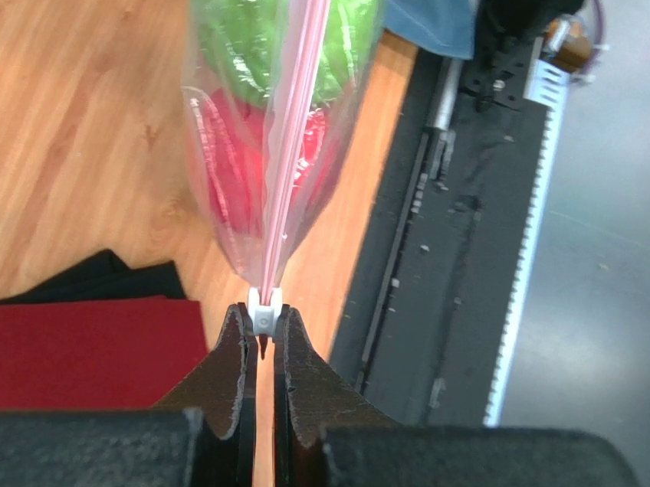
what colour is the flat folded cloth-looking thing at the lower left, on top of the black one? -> dark red
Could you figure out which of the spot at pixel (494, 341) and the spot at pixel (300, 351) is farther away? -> The spot at pixel (494, 341).
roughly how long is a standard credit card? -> about 8.6 cm
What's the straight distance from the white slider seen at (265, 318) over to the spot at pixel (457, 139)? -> 41.4 centimeters.
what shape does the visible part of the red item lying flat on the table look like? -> It looks roughly rectangular with straight edges.
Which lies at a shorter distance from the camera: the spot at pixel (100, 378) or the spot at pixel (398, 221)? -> The spot at pixel (100, 378).
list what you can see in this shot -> A clear zip bag with green and red items inside, a white zip slider held by the gripper, dark red and black flat items, a wood-look table, some blue material and black metal hardware.
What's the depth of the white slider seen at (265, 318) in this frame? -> 13.0 centimeters.
